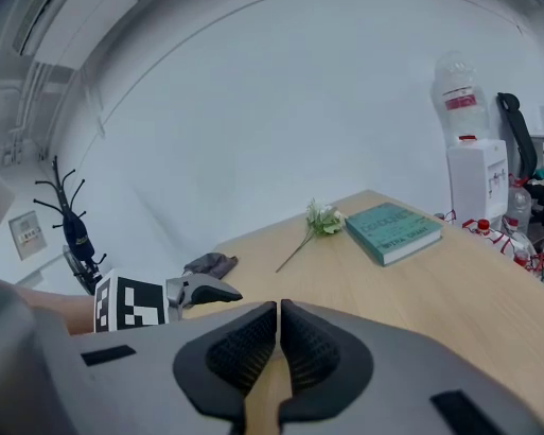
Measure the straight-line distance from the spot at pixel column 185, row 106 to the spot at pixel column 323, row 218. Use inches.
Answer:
44.2 inches
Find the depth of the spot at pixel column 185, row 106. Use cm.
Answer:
89.1 centimeters
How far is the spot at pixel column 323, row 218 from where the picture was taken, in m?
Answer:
0.541 meters
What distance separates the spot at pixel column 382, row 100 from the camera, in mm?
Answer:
734 millimeters
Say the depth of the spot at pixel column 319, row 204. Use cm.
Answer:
59.3 centimeters
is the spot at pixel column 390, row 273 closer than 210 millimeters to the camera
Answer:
nope
